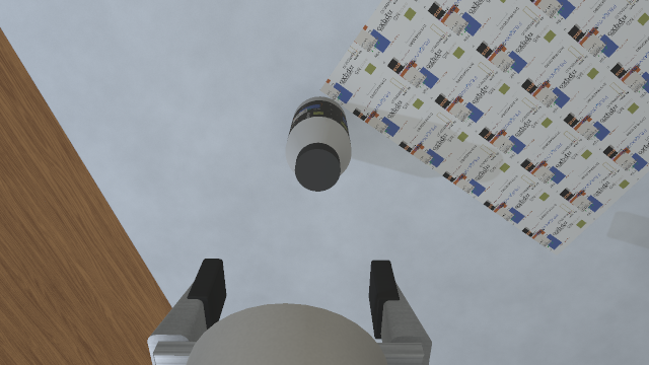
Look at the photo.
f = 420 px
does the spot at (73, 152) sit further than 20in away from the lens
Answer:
yes
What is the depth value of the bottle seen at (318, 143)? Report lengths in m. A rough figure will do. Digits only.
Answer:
0.28
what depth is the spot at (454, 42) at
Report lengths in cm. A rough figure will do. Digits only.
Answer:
35
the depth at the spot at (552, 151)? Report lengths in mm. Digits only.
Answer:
388
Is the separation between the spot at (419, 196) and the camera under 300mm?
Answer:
no
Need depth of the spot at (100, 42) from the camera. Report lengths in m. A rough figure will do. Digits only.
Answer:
0.35
